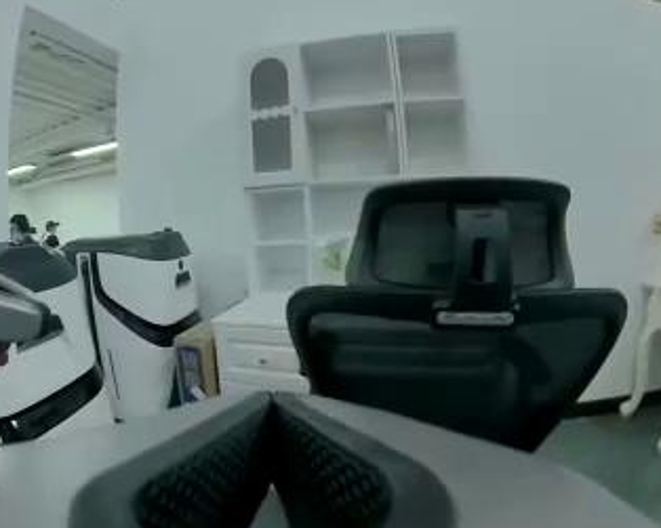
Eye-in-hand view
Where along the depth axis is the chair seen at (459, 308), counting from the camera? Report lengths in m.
0.382 metres
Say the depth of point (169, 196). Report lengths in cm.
165.1 centimetres
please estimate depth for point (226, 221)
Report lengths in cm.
157.6 centimetres
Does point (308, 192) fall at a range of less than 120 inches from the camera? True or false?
true
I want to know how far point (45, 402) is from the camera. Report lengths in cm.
63.4 centimetres
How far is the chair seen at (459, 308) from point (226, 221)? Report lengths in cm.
140.9 centimetres
